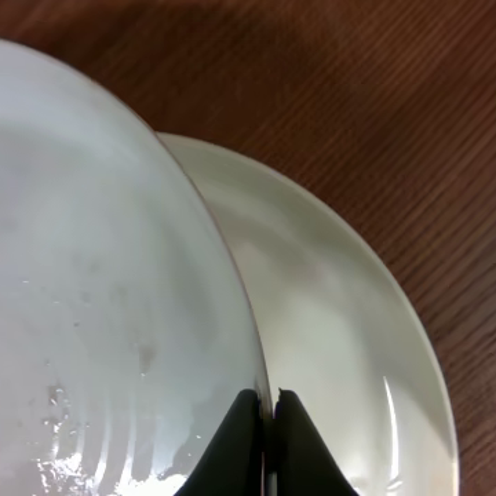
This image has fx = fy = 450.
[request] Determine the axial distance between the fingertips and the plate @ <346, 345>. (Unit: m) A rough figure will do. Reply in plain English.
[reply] The approach depth from the fingertips to the plate @ <346, 345> is about 0.04 m.
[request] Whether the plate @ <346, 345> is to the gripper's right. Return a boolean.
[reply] True
